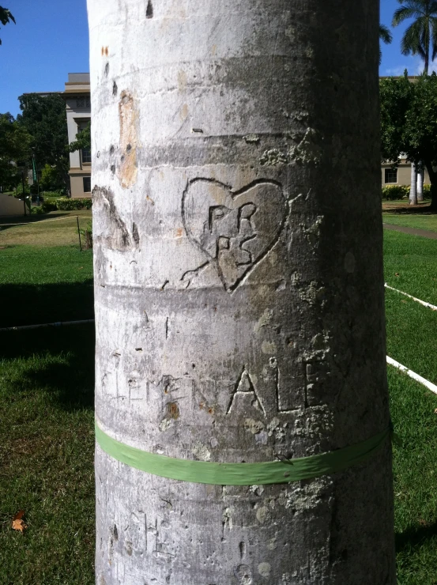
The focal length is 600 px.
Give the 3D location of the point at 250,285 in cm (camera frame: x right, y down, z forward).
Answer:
(8, -2, 150)

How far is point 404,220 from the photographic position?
2530cm

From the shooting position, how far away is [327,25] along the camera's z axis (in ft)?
4.96

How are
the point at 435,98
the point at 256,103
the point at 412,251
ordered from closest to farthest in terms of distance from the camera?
the point at 256,103 → the point at 412,251 → the point at 435,98

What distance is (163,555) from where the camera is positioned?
5.27 ft

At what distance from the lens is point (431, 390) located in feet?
17.7

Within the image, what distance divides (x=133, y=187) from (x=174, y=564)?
1.01 metres

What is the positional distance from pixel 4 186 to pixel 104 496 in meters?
64.9

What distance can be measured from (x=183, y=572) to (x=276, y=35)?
1.39 metres

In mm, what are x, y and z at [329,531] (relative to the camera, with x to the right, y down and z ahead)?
(298, 640, 1602)

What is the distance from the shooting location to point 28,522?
3.85m

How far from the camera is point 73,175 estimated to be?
59188 mm

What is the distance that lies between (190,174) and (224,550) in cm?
96

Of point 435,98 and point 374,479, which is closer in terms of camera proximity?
point 374,479

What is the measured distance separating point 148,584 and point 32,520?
2520 millimetres

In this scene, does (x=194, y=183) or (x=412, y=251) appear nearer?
(x=194, y=183)

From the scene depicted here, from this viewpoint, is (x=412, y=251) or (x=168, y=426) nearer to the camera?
(x=168, y=426)

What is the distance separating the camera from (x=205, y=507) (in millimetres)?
1543

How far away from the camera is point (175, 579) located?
1.59m

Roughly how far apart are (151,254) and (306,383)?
0.52 m

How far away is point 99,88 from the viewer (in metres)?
1.68

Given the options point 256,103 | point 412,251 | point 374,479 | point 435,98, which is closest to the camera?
point 256,103

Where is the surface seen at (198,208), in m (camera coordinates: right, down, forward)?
(-0.05, -0.21, 1.50)
